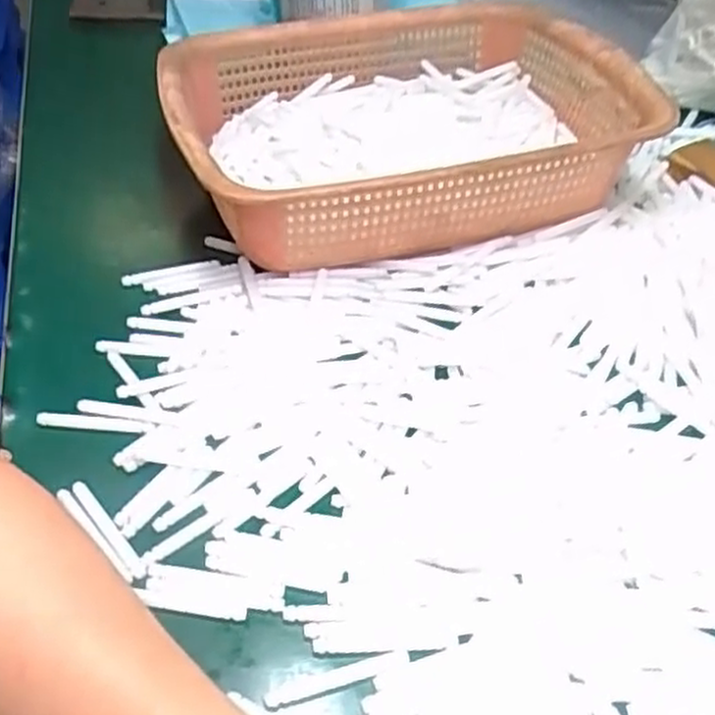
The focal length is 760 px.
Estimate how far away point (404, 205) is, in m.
0.465
